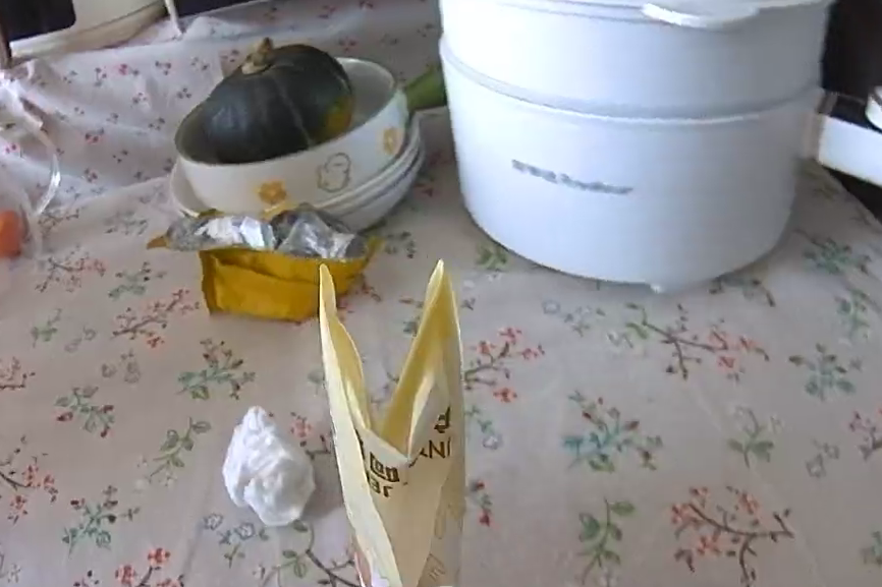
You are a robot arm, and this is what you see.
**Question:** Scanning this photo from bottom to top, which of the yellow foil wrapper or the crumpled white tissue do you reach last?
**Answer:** the yellow foil wrapper

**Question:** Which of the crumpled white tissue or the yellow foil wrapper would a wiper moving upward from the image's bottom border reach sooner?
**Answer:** the crumpled white tissue

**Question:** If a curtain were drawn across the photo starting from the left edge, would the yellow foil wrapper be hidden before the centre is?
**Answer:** yes

